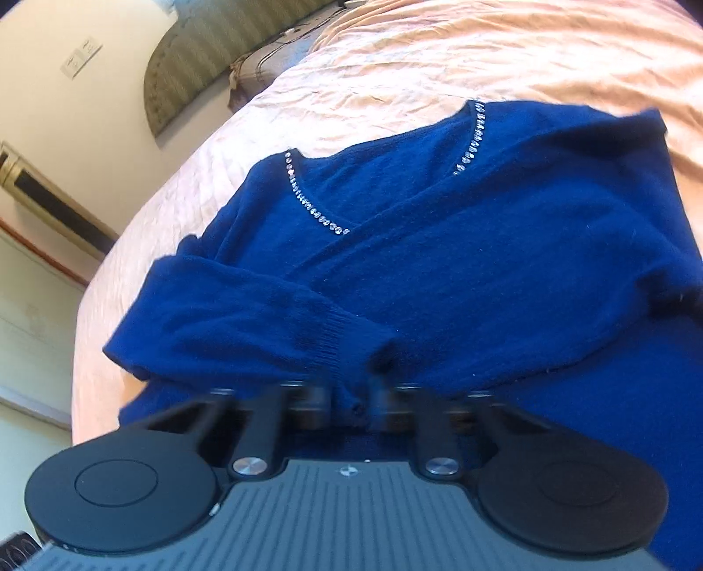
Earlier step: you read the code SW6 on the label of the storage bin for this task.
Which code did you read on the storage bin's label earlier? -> The code was SW6.
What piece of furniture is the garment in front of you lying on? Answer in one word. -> Bed
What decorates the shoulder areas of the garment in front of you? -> Lines of small, shiny, silvery studs run along them.
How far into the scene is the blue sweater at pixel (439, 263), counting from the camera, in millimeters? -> 176
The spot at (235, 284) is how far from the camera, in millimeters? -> 207
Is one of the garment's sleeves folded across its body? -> Yes, a sleeve is folded over the front of the garment.
